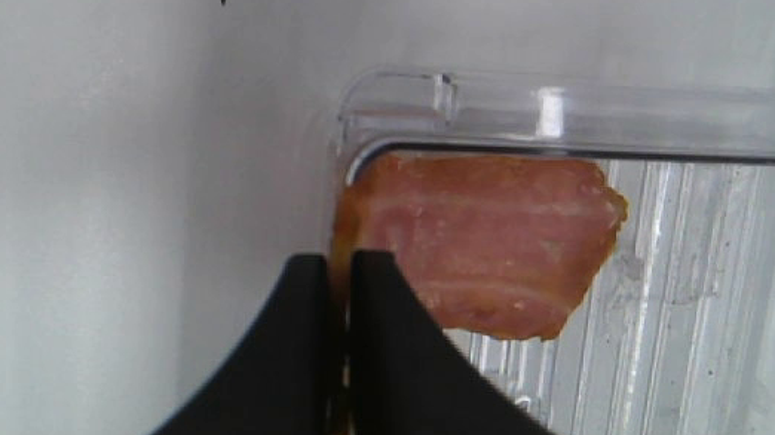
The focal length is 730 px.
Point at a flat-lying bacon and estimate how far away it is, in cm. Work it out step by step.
Pixel: (502, 241)
Edge pixels: (474, 330), (483, 155)
Size in the image = √((483 − 474)² + (330 − 155)²) = 175 px
Real size ≈ 4.7 cm
Depth = focal length × real size ÷ size in the image = 730 × 4.7 ÷ 175 = 19.6 cm
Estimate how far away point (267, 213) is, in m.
0.181
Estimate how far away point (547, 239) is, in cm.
19.0
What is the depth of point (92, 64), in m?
0.168
